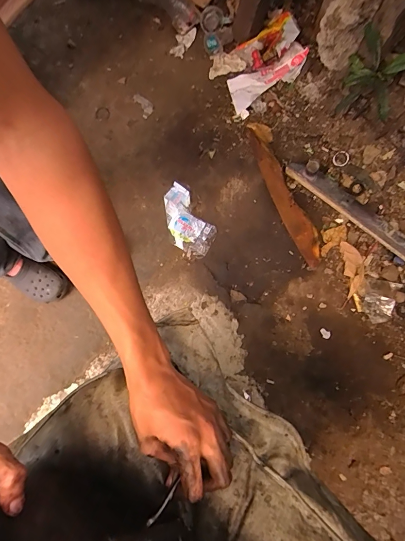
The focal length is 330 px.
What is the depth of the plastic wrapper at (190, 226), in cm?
95.2
